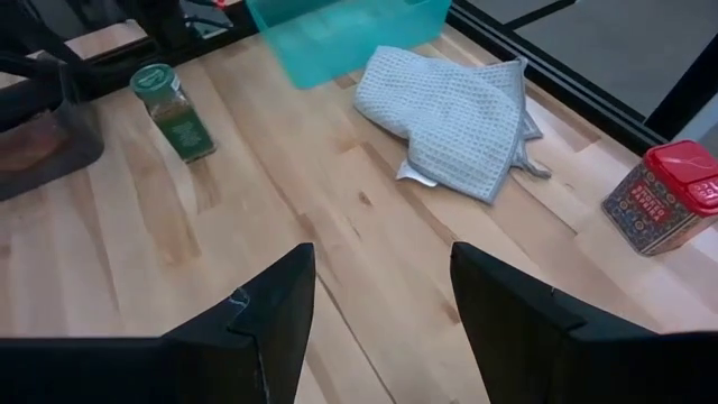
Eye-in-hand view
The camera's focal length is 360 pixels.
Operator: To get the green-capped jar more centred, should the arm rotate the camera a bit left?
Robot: yes
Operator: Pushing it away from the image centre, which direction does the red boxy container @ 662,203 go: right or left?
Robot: right
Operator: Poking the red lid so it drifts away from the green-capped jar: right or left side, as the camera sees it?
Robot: left
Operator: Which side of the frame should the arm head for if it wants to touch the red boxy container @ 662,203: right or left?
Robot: right
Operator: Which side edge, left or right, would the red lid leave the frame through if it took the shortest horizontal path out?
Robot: right
